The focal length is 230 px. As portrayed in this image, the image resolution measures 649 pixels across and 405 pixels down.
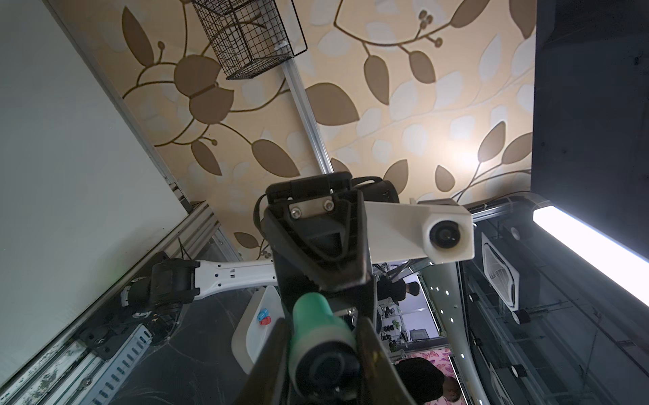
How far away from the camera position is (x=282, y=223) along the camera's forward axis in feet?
0.493

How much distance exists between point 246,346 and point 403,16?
0.844 m

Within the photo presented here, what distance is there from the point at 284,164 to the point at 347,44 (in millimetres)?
319

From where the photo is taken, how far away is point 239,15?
483 mm

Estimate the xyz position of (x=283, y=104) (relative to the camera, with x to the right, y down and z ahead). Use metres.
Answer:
(-0.103, -0.234, 0.581)

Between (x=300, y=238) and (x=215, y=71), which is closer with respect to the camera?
(x=300, y=238)

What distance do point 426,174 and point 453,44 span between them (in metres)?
0.286

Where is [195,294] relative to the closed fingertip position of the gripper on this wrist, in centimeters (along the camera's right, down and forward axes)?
(-23.4, 10.8, 31.8)

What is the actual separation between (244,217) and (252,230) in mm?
51

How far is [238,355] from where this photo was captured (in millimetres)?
637

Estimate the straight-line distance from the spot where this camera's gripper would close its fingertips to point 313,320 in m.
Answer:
0.027

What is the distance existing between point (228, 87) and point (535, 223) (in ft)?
2.686

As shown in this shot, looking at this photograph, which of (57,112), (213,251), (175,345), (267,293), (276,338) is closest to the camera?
(276,338)

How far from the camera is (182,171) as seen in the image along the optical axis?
0.679 meters

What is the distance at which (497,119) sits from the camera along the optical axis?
22.03 inches

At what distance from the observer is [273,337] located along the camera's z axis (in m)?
0.067

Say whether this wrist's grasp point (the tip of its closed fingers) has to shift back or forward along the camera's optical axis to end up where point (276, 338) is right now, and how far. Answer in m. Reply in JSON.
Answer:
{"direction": "back", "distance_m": 0.029}

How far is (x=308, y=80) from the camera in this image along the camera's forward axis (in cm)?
54.4

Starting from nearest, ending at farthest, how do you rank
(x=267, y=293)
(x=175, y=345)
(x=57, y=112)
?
(x=57, y=112) → (x=175, y=345) → (x=267, y=293)

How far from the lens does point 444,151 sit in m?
0.600

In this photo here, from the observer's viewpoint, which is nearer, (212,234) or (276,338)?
(276,338)

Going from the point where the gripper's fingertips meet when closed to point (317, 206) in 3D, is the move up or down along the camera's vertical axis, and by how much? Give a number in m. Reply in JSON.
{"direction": "up", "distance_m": 0.047}

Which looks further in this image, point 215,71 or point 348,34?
point 215,71

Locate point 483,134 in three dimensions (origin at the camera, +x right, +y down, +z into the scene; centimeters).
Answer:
(40.8, -16.0, 57.6)

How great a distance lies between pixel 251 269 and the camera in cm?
46.0

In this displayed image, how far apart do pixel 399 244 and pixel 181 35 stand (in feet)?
2.160

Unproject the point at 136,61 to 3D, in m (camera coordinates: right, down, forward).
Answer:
(-0.461, -0.325, 0.556)
